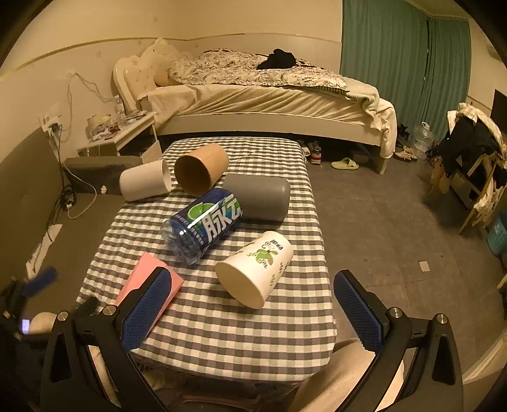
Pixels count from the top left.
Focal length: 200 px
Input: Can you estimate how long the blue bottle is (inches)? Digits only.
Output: 4.5
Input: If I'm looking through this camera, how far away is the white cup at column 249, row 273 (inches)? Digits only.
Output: 7.3
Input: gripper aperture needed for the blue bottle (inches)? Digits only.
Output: 2.5
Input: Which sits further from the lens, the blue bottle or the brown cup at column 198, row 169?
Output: brown cup
